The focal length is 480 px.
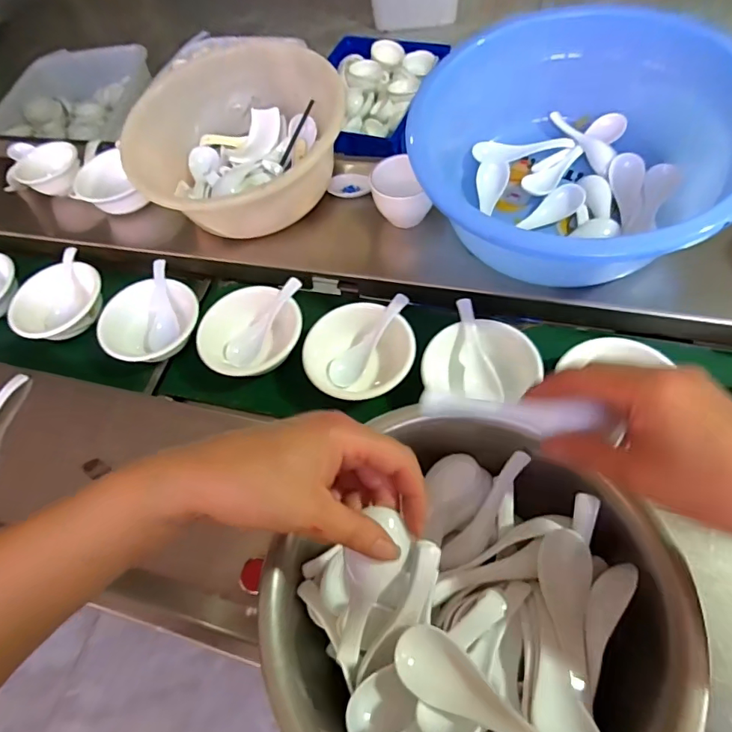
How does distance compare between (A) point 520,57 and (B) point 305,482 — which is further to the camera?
(A) point 520,57

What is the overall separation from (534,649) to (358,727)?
0.383 feet

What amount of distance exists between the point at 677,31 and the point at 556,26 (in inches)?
4.87

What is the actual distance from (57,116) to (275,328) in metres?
1.999

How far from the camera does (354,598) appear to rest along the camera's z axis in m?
0.291

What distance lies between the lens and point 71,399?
1.940 ft

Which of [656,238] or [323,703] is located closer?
[323,703]

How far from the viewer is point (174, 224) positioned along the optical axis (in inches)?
27.03

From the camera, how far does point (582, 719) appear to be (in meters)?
0.266

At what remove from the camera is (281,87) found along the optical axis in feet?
2.043

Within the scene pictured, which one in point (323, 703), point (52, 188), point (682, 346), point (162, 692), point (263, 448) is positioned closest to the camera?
point (263, 448)

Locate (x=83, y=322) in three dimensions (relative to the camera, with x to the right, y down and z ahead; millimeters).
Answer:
(-345, -53, 589)

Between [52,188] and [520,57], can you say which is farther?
[52,188]

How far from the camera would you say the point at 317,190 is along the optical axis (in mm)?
581

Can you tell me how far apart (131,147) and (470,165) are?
40.8 cm

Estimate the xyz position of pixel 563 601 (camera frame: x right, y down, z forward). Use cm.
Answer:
(12.6, 15.0, 30.8)

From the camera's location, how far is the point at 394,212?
56.5 centimetres

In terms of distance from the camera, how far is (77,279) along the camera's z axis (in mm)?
628

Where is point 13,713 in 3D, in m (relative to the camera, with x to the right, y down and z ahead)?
(-0.853, 0.840, 1.166)

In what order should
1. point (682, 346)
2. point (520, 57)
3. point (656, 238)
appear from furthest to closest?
point (520, 57)
point (682, 346)
point (656, 238)

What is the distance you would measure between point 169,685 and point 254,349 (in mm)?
1068

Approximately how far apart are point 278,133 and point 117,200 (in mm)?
239

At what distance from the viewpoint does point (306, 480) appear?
9.42 inches
